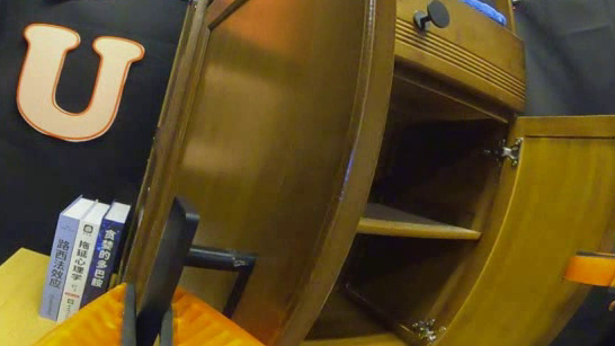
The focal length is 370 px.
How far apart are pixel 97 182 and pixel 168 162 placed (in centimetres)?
56.5

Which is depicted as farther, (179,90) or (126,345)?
(179,90)

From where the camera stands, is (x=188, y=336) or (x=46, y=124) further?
(x=46, y=124)

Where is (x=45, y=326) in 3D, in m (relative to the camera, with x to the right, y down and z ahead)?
(-0.393, 0.329, 0.451)

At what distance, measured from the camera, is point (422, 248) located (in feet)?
2.379

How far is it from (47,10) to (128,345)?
0.969 metres

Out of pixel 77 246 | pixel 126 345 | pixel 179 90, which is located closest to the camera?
pixel 126 345

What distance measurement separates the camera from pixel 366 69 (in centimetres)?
13.6

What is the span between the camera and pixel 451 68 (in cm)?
47.4

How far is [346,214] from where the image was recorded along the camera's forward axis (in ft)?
0.464

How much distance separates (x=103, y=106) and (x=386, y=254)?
30.91 inches

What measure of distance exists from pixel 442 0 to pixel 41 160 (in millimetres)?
950

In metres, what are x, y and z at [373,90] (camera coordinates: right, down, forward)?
(0.027, -0.034, 0.138)

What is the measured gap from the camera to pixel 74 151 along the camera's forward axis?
0.739 meters

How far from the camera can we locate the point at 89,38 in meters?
0.699

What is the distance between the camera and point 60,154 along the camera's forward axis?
0.730 metres

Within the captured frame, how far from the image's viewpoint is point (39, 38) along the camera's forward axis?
2.142 feet

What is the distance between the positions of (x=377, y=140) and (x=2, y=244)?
1.048m

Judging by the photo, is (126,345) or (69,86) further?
(69,86)

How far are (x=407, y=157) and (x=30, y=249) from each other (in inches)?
39.04

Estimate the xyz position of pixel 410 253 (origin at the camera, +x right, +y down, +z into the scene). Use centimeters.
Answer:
(23.7, 19.6, 75.3)

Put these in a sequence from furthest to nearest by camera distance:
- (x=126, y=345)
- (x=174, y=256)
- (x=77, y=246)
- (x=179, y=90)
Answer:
(x=77, y=246)
(x=179, y=90)
(x=174, y=256)
(x=126, y=345)

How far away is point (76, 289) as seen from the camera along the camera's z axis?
19.22 inches
